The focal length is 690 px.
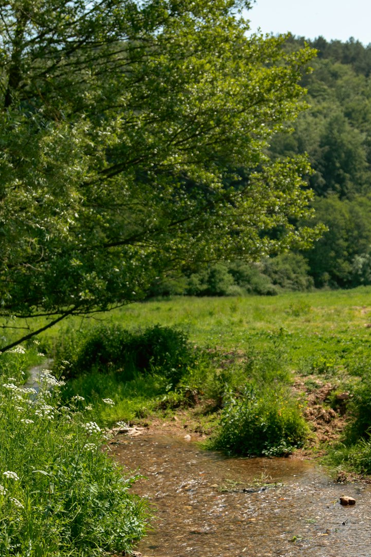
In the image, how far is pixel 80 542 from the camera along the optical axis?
5.59m

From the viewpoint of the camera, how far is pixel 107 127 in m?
12.9

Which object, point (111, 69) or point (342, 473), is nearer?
point (342, 473)

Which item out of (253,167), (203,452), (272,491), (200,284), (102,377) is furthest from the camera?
(200,284)

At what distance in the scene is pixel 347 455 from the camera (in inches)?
336

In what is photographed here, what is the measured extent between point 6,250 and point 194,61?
247 inches

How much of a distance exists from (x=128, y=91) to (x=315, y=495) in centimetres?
894

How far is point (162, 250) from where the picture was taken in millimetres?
13733

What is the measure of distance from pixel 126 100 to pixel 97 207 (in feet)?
6.97

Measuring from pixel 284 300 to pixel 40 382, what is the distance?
27.5 m

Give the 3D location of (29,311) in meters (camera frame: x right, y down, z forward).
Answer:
(-2.91, 0.62, 12.85)

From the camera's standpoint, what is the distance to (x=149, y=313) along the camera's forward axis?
29.5 meters

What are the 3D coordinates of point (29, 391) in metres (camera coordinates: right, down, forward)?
(-1.61, 1.17, 7.07)

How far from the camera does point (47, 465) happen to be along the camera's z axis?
18.6 feet

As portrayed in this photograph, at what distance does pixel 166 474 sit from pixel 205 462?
29.7 inches

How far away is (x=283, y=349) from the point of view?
13.6m

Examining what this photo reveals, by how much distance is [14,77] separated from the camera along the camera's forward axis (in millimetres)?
12546

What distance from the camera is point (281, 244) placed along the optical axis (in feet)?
48.4

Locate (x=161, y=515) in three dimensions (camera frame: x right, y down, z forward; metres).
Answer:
(-0.25, 2.41, 6.88)

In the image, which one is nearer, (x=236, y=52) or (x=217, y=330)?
(x=236, y=52)

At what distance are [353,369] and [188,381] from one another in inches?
114

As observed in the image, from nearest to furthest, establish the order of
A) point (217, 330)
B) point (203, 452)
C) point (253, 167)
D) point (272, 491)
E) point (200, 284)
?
point (272, 491), point (203, 452), point (253, 167), point (217, 330), point (200, 284)

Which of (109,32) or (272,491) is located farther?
(109,32)
